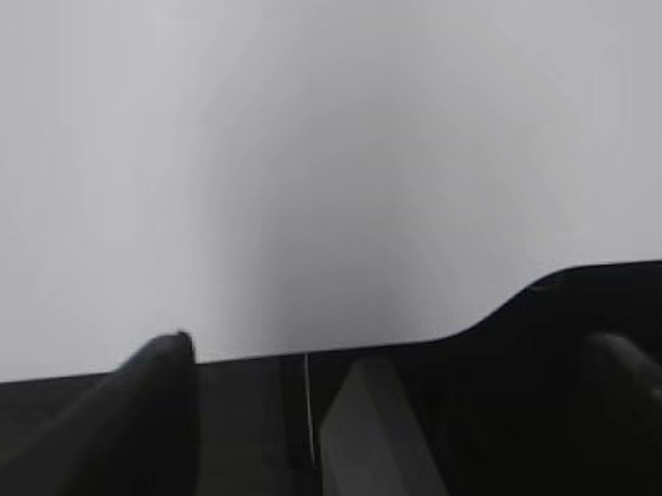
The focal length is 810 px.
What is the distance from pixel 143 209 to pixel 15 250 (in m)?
0.046

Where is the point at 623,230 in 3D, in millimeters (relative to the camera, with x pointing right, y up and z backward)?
(113, 7, -311)

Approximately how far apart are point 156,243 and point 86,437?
21.1cm

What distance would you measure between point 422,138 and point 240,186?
69 millimetres

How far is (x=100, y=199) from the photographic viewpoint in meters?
0.294

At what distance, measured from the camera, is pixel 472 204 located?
304 millimetres

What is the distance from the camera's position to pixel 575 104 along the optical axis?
301mm

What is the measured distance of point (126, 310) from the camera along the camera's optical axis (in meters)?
0.301

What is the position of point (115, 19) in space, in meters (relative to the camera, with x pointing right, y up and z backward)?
(-0.075, 0.080, -0.283)

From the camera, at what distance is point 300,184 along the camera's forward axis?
298 millimetres

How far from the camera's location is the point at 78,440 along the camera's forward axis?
0.297ft

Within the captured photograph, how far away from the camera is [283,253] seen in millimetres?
302

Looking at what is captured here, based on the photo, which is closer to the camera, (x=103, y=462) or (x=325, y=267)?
(x=103, y=462)

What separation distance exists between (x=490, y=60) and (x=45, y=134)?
162 millimetres

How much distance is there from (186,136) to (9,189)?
6.3 centimetres

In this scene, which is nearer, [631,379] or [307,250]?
[631,379]

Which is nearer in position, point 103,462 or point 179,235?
point 103,462

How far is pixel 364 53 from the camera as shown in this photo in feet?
0.957

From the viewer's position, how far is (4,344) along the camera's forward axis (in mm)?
299

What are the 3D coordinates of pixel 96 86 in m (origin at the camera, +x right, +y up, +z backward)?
(-0.082, 0.057, -0.287)

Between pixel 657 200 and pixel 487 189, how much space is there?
6.8 centimetres
